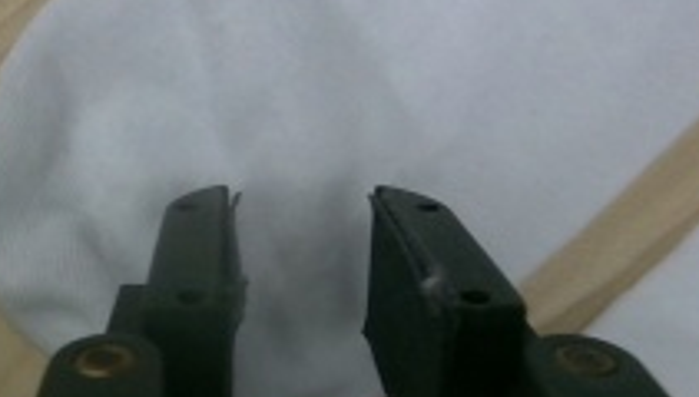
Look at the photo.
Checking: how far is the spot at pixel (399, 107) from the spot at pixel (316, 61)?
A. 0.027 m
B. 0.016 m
B
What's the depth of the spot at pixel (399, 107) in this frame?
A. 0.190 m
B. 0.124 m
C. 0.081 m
B
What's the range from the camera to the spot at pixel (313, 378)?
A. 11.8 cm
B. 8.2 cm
A
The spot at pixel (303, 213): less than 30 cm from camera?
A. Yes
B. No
A
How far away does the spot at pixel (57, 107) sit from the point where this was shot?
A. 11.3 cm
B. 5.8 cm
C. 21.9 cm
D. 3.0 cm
A
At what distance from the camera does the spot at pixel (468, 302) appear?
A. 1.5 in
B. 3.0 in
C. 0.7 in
B
